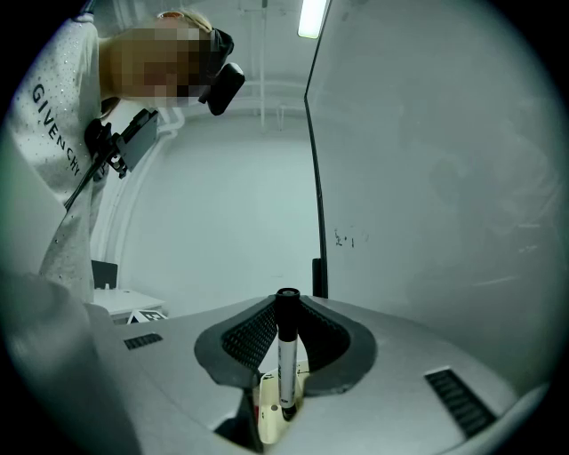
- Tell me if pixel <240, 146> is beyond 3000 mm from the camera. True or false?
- false
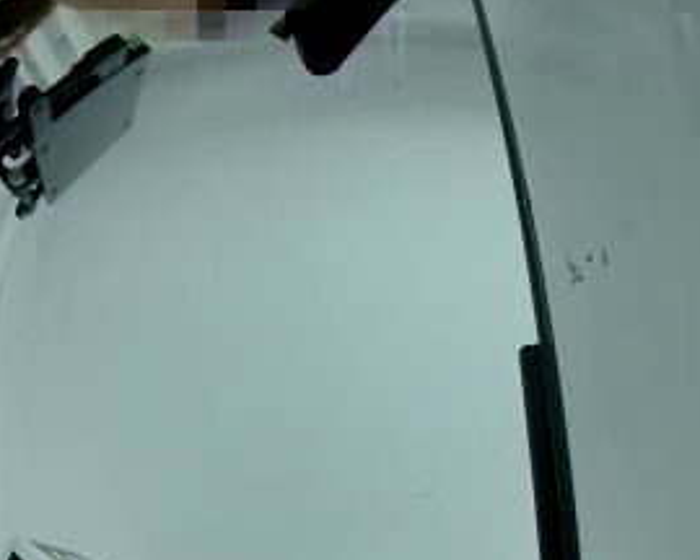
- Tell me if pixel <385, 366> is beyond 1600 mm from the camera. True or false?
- false
